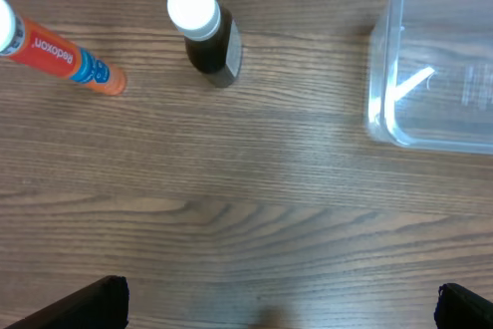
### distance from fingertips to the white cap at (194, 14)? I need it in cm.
The gap from the gripper tips to the white cap at (194, 14) is around 17.6cm.

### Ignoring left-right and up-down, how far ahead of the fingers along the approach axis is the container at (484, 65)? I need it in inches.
The along-axis distance from the fingertips to the container at (484, 65) works out to 9.8in.

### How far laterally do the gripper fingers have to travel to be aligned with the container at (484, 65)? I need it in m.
The arm's lateral step to align the jaws with the container at (484, 65) is 0.191m to the right.

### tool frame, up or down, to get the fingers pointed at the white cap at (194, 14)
For pointing at the white cap at (194, 14), the required vertical shift in the gripper frame is up.

